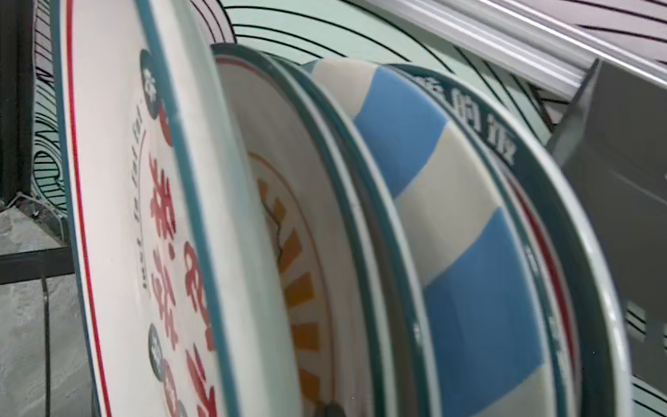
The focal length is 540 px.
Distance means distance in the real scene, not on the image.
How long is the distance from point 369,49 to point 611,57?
0.151m

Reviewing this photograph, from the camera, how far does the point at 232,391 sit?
64 mm

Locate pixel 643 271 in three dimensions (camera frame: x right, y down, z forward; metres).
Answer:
(0.101, 0.017, 0.190)

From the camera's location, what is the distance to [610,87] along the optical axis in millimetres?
277

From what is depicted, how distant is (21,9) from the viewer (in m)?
0.496

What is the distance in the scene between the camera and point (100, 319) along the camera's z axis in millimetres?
212

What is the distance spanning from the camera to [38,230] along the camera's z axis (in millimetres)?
579

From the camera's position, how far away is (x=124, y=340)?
0.205 metres

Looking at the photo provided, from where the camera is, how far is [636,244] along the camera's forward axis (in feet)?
0.615

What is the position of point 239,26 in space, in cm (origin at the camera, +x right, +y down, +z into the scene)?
(-7.5, -13.6, 41.0)

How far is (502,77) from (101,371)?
0.259 m

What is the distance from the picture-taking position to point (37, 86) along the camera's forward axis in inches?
21.76

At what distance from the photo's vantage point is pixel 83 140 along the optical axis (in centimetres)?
19.2

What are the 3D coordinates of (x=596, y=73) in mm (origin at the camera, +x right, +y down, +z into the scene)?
(124, -61, 260)
